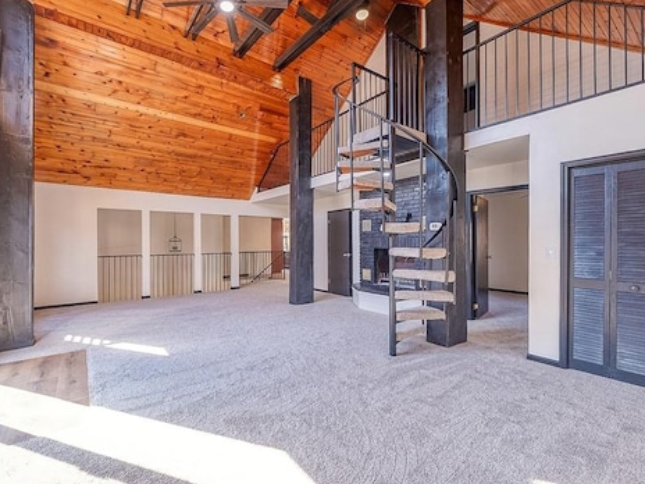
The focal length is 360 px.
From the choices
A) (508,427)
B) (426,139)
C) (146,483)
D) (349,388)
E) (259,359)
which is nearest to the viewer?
(146,483)

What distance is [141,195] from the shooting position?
24.7 ft

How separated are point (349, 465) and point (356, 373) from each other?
4.39ft

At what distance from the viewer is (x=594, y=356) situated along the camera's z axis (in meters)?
3.39

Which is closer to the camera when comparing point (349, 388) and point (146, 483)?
point (146, 483)

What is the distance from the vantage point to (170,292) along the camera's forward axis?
9620 mm

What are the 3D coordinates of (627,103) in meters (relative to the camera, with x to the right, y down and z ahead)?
(2.58, -1.18, 3.17)

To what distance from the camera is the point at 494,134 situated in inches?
162

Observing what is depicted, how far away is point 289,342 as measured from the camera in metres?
4.20

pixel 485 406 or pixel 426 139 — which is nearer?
pixel 485 406

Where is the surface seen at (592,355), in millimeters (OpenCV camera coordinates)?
(2452, 1032, 3395)

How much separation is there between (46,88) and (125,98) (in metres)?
1.04

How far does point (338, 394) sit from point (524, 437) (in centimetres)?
124

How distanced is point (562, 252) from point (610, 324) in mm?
727

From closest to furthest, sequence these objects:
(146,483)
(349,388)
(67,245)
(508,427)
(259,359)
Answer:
(146,483), (508,427), (349,388), (259,359), (67,245)

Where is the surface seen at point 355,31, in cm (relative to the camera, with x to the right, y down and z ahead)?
(59, -397, 677)

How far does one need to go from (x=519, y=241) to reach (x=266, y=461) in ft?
26.7

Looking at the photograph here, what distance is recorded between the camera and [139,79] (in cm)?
548

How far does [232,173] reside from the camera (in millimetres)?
8133

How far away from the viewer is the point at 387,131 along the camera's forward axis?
14.0 feet

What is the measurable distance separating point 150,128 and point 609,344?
22.8 feet

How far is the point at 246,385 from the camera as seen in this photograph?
2.95m
